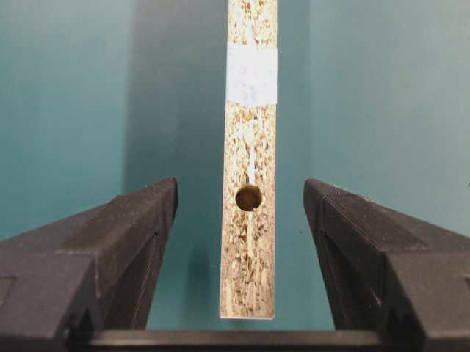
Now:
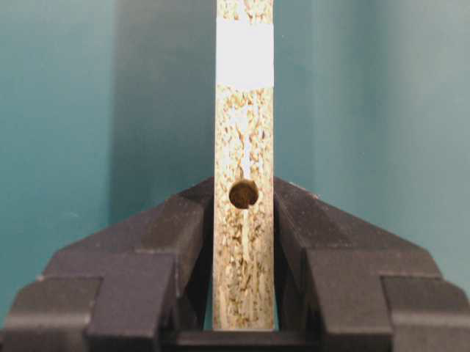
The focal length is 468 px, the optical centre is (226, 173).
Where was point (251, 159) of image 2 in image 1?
[256, 167]
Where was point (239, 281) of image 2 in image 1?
[244, 275]
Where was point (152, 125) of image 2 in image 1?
[163, 135]
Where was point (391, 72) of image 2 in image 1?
[381, 92]
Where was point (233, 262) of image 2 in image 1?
[239, 258]
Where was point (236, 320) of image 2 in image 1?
[240, 309]
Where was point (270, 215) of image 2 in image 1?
[272, 216]
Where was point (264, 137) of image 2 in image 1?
[267, 148]
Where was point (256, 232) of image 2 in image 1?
[259, 231]
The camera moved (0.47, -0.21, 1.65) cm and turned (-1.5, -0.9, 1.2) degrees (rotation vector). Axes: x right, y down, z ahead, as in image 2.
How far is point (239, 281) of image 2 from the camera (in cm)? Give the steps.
In image 1: (244, 275)
Lens distortion: small
Without the rotation = (244, 275) rotated by (1.5, 0.9, -1.2) degrees = (253, 262)
Parallax in y = 262 - 281 = -19 px
Pixels from centre = 262 - 173 = 89 px
Depth = (focal length × move down - pixels from centre × move ahead) / parallax = (468 × (-0.21) - 89 × 1.65) / (-19) = (-98.28 - 146.85) / (-19) = -245.13 / (-19) = 12.9 cm
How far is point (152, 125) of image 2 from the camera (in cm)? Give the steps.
In image 1: (163, 135)
Lens distortion: small
Without the rotation = (163, 135) rotated by (1.5, 0.9, -1.2) degrees = (169, 124)
Parallax in x = 169 - 152 = 17 px
Pixels from centre = 169 - 226 = -57 px
Depth = (focal length × move right - pixels from centre × move ahead) / parallax = (468 × 0.47 - (-57) × 1.65) / 17 = (219.96 - (-94.05)) / 17 = 314.01 / 17 = 18.5 cm
